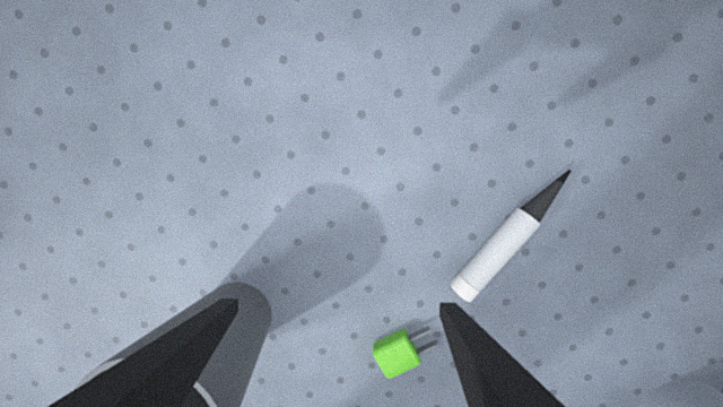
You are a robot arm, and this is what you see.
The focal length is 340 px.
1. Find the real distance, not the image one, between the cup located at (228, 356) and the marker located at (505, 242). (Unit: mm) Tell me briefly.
approx 183 millimeters
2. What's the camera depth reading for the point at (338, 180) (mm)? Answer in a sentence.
That's 245 millimeters.
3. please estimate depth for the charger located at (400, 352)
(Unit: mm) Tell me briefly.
Roughly 248 millimeters.
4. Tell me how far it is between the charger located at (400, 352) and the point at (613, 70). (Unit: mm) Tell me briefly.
Around 241 millimeters, point to point.
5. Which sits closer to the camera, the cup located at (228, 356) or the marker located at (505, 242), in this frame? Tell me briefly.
The cup, it seems.
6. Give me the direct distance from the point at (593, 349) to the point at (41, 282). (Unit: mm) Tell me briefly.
Just about 433 millimeters.
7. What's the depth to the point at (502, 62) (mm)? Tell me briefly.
Maybe 226 millimeters.
